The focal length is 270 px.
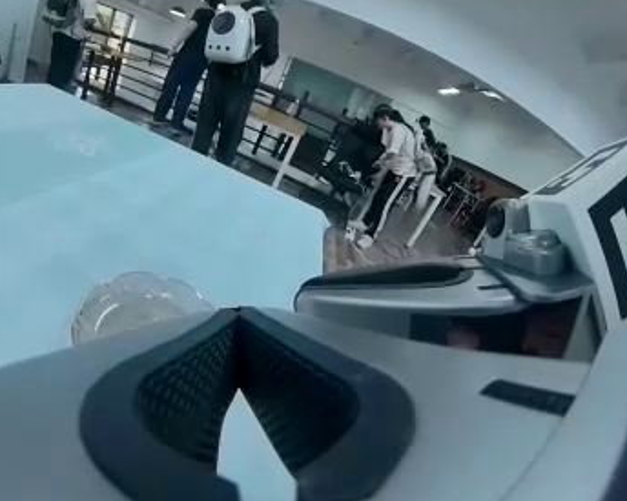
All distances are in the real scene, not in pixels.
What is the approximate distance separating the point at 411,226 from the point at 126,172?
4.08 metres

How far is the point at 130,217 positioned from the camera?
37.8cm

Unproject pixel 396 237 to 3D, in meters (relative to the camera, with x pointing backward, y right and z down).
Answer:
(-3.404, 0.985, -0.133)

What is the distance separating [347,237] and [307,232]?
2.09 m

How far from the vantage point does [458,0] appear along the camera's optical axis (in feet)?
7.47

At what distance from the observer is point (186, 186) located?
549 mm

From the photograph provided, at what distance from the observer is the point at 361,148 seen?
3045 mm

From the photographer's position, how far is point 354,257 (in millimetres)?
2456

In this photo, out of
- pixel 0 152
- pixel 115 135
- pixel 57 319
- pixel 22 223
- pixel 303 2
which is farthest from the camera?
pixel 303 2

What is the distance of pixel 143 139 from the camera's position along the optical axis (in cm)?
62.8

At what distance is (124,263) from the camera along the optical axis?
1.029 ft

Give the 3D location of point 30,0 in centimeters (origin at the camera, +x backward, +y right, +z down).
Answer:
(-112.5, -297.7, -266.9)

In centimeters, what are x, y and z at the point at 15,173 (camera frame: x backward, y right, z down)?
(-27.4, -49.0, -10.2)

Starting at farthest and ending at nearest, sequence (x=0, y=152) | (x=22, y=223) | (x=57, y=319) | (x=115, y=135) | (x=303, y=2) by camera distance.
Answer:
(x=303, y=2)
(x=115, y=135)
(x=0, y=152)
(x=22, y=223)
(x=57, y=319)

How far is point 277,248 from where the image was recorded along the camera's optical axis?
1.770ft

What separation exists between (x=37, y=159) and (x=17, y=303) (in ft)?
1.14

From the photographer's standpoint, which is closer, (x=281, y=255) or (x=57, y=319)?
(x=57, y=319)

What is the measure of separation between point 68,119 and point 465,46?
375.2 cm

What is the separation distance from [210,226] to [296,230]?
0.713ft

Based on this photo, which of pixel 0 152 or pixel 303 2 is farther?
pixel 303 2

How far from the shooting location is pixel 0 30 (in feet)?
3.37

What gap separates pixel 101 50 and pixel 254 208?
3415 mm

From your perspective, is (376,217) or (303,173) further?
(303,173)
